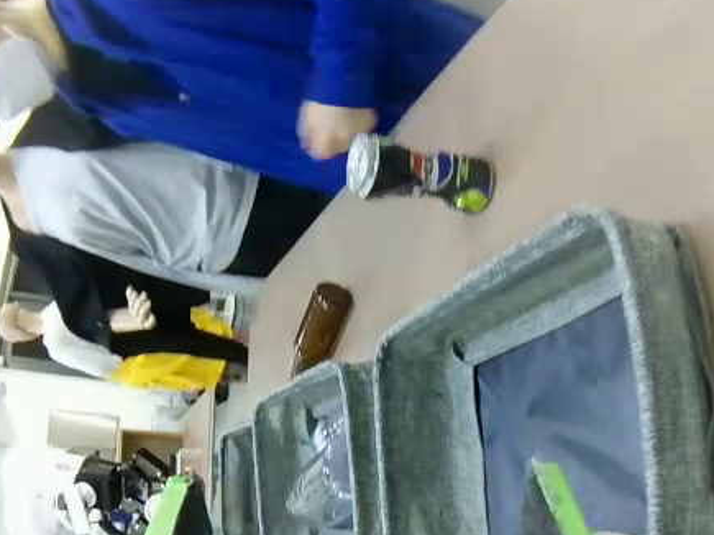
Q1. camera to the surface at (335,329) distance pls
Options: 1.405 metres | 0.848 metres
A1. 0.848 metres

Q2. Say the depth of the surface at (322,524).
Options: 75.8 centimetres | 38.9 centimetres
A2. 75.8 centimetres

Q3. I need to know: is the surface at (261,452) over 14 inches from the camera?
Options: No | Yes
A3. Yes

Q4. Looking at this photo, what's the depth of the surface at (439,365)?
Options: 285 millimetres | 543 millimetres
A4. 543 millimetres

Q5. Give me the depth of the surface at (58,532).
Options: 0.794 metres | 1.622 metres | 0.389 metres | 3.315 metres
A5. 0.794 metres

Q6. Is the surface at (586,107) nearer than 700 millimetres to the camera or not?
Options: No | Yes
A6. Yes

